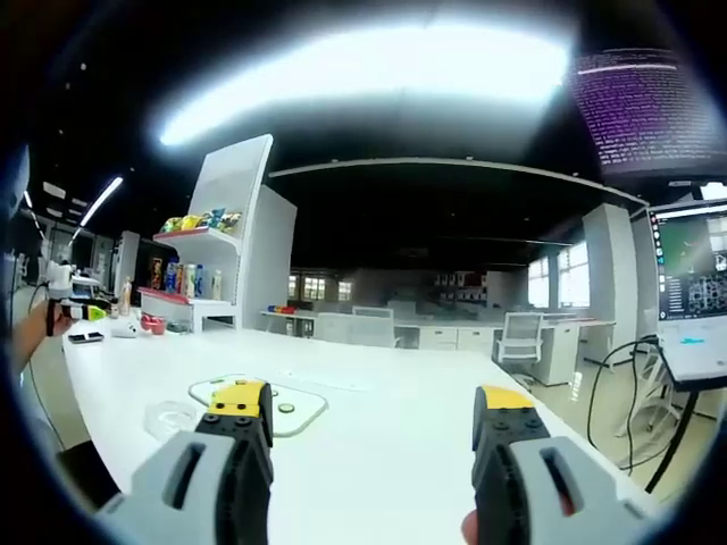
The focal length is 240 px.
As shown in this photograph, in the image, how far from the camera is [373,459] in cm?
26.9

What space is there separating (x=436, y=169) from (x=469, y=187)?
0.658 meters

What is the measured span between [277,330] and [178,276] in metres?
2.150

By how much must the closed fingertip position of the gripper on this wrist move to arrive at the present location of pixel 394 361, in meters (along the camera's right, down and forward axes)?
(0.062, 0.290, 0.760)

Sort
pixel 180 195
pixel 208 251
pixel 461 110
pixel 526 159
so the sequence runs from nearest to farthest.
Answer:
1. pixel 208 251
2. pixel 461 110
3. pixel 526 159
4. pixel 180 195

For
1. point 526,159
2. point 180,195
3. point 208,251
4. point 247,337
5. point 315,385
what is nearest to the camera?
point 315,385

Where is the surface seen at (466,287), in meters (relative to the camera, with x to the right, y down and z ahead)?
(1.687, 0.279, 4.256)

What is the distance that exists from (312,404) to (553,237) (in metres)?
5.176

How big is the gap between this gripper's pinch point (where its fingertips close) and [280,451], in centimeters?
28.5

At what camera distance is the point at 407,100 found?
1.992m

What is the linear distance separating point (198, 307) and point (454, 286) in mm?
4080

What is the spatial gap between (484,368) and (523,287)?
4272mm

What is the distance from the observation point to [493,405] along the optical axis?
3.06 inches

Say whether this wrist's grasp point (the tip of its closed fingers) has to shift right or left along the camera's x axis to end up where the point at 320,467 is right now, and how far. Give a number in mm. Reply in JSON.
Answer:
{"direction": "left", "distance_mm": 85}

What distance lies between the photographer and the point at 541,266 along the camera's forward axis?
423.4cm

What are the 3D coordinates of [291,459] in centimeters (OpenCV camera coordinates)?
(-11.8, 26.0, 24.3)

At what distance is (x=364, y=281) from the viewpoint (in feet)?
14.633

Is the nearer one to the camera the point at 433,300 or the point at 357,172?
the point at 357,172

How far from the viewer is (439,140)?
248.5 cm

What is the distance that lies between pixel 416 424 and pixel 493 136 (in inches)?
116.23

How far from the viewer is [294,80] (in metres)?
1.684

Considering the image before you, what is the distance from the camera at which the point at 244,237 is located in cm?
128.7

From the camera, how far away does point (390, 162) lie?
9.407 feet

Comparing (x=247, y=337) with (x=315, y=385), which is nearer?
(x=315, y=385)

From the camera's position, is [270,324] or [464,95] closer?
[464,95]

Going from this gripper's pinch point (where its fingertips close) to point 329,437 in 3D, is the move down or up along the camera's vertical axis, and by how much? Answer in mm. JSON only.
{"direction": "down", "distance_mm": 216}

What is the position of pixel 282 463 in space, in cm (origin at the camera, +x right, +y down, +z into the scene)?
(-12.6, 25.8, 22.8)
